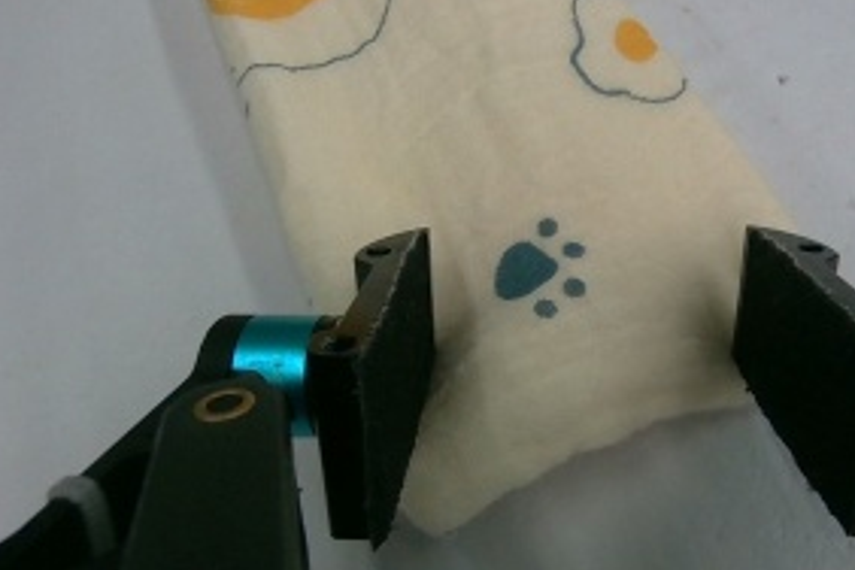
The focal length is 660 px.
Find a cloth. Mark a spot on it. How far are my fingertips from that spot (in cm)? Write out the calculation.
Where the fingertips would meet: at (569, 295), depth ~ 11.2 cm
Cloth: at (477, 110), depth ~ 12.0 cm
Ahead = object depth - fingertip depth = 12.0 - 11.2 = 0.8 cm
Right of the fingertips ~ -1.6 cm
Down from the fingertips ~ -3.3 cm
Straight-line distance = sqrt(ahead**2 + right**2 + down**2) = sqrt(0.8**2 + (-1.6)**2 + (-3.3)**2) = 3.8 cm
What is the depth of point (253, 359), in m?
0.075
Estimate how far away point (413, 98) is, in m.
0.125
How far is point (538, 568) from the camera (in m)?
0.095
